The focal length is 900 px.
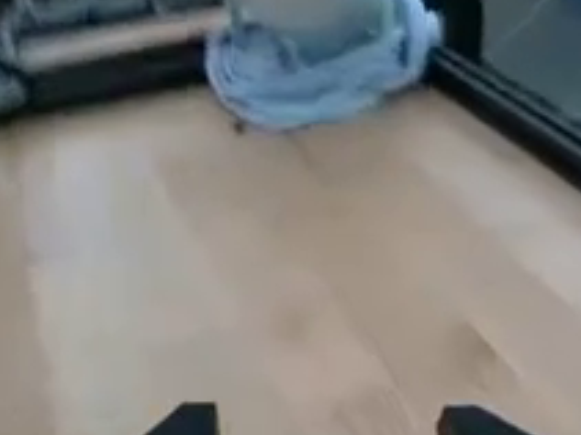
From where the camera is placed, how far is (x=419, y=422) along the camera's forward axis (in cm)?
35.4

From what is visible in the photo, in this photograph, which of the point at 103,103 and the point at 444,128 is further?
the point at 103,103

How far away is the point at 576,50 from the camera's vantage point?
10.022ft

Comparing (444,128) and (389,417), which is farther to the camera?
(444,128)

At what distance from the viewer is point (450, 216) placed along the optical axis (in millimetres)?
493

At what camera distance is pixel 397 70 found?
62.3 centimetres

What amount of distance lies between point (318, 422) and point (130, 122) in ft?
1.136

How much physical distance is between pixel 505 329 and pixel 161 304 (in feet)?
0.540

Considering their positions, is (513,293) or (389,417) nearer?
(389,417)

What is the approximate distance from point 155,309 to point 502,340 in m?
0.165

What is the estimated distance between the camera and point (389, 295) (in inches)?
17.01

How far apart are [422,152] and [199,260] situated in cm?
17.0

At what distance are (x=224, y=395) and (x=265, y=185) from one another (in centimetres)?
19.0

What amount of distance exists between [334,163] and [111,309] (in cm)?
18.5

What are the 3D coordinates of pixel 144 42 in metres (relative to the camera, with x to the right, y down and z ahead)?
(-0.120, -0.141, 0.731)

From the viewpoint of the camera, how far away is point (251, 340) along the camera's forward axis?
40.9cm

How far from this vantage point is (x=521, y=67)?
2.975 meters

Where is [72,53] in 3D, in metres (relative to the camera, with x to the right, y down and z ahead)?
(-0.178, -0.132, 0.726)

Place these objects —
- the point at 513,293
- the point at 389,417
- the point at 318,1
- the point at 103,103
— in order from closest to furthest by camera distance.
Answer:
the point at 389,417 → the point at 513,293 → the point at 318,1 → the point at 103,103

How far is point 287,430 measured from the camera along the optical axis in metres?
0.354

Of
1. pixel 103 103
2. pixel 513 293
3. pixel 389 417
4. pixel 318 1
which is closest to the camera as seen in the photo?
pixel 389 417

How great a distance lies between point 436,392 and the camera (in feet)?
1.206

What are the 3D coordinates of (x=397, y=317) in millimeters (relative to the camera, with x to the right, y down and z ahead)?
(49, 47, 416)
